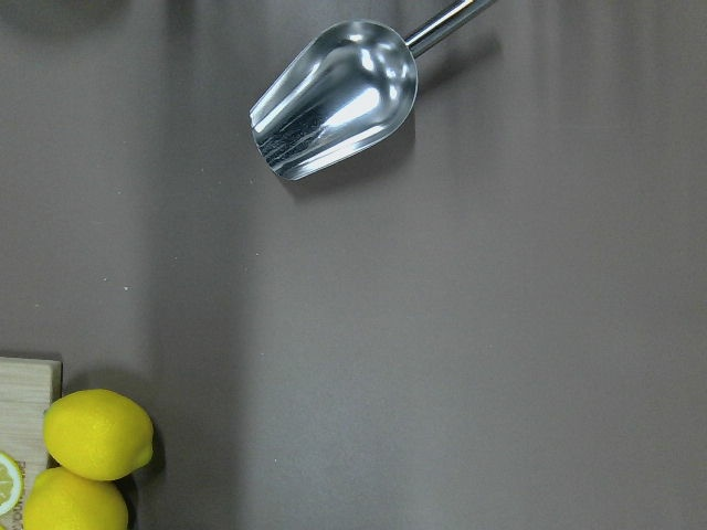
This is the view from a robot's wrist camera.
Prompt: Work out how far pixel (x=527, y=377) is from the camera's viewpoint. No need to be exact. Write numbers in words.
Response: four hundred forty-seven millimetres

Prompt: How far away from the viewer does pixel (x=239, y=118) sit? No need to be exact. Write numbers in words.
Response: four hundred forty-four millimetres

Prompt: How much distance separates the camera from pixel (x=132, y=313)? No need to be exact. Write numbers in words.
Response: four hundred forty-six millimetres

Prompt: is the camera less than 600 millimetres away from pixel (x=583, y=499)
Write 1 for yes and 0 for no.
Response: 1

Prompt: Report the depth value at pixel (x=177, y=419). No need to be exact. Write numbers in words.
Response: four hundred forty-seven millimetres

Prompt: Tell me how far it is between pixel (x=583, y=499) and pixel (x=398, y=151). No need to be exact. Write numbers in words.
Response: three hundred forty-six millimetres

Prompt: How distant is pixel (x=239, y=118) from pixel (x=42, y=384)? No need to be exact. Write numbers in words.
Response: two hundred eighty-one millimetres

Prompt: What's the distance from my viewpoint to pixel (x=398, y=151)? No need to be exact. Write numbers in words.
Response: four hundred forty-five millimetres

